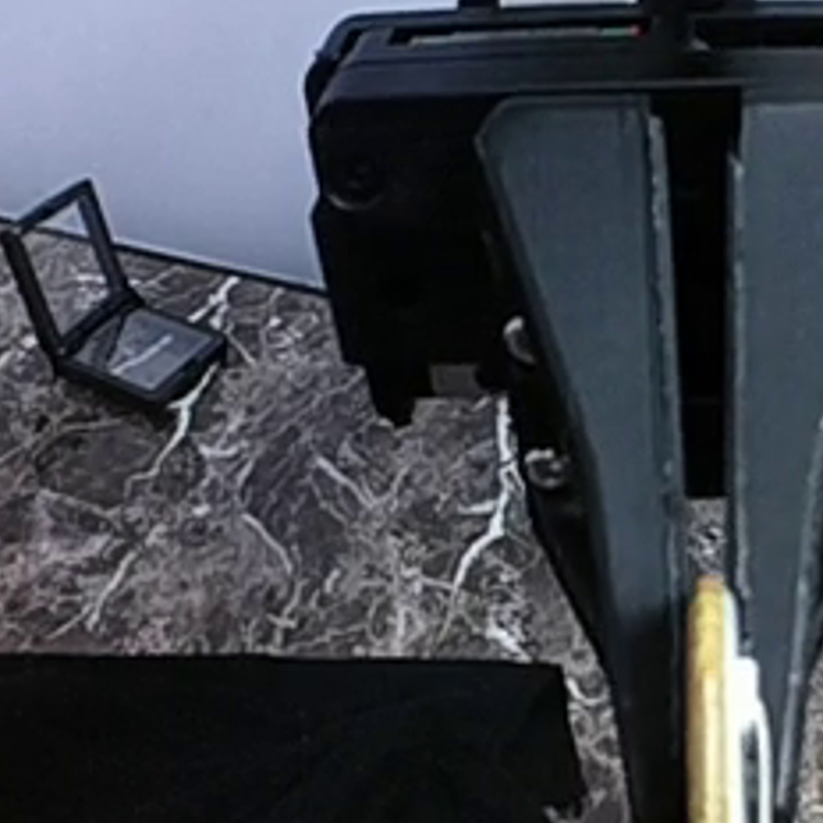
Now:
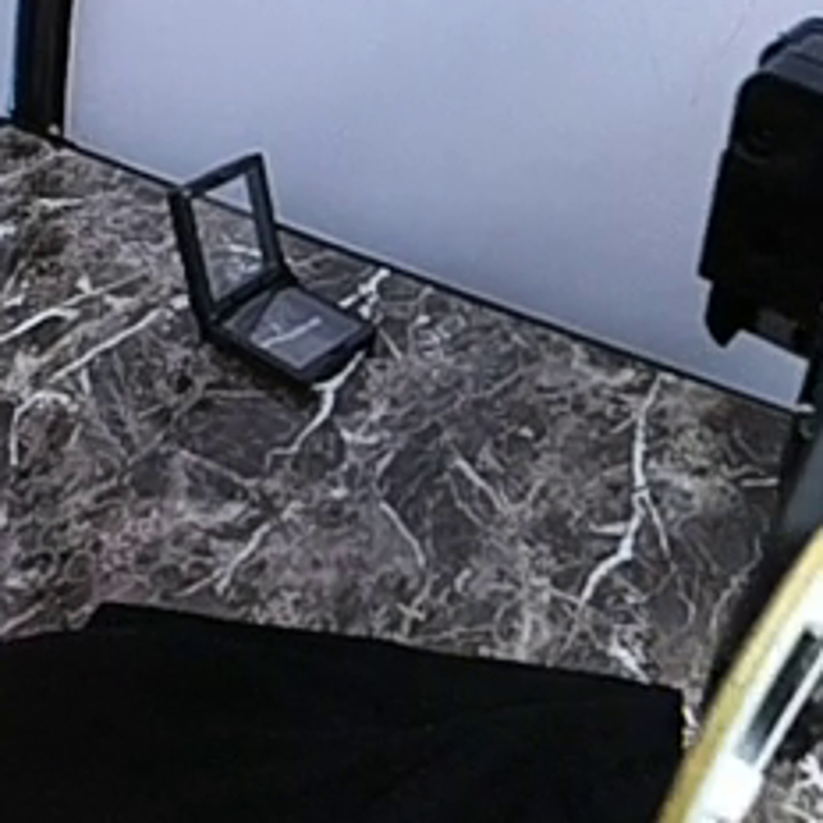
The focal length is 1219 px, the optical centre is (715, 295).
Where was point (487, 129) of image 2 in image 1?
hidden
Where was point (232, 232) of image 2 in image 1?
[77, 261]
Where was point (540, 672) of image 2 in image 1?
[417, 665]
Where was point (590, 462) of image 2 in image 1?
[454, 443]
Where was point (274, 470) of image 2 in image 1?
[135, 496]
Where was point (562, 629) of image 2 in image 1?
[437, 618]
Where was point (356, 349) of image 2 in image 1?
[208, 362]
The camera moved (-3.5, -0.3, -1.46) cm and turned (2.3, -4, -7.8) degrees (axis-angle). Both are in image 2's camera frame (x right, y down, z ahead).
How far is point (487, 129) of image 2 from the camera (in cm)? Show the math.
Same point in image 1: hidden, so can't triangulate
Estimated depth ≈ 73.7 cm
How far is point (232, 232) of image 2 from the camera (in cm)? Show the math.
Same point in image 1: (77, 261)
Lens distortion: too large to triangulate
Estimated depth ≈ 66.0 cm
